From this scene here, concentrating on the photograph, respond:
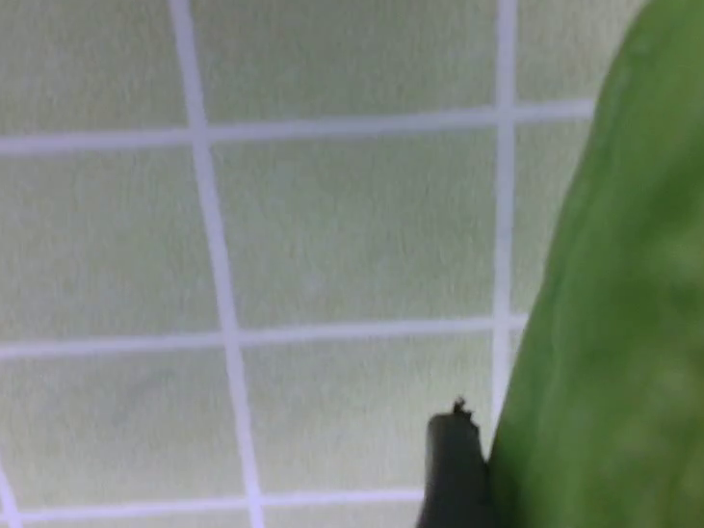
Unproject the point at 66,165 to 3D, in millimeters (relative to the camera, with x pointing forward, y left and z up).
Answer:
(141, 46, 16)

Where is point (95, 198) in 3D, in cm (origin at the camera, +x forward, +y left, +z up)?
(14.3, 4.2, 1.1)

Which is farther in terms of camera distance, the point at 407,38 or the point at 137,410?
the point at 137,410

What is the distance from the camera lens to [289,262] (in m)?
0.150

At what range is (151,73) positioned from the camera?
0.441ft

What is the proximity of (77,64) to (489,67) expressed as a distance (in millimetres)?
63

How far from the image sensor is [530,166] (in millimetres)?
143

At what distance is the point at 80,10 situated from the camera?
13.0cm

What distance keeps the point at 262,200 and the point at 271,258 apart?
0.011 m

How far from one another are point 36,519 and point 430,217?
10.0 cm

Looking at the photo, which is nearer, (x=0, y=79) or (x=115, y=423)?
(x=0, y=79)

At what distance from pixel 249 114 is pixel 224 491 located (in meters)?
0.077

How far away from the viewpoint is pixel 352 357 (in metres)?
0.158

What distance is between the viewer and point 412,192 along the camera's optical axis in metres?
0.145

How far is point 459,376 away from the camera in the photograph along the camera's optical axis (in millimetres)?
161

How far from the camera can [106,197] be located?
14.3 cm

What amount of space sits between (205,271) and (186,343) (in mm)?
15

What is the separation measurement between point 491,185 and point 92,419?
0.085 metres

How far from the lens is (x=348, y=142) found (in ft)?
0.461

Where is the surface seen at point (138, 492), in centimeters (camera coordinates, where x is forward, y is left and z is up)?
(17.1, 4.2, -4.5)
